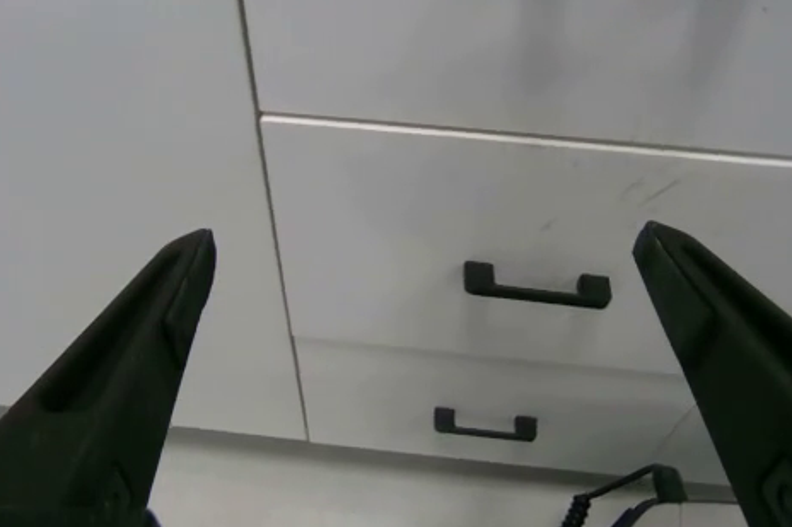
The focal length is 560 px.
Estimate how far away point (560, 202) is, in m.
0.348
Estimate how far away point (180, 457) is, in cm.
74.4
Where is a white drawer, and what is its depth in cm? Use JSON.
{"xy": [608, 413], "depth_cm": 52.6}
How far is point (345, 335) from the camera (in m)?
0.478
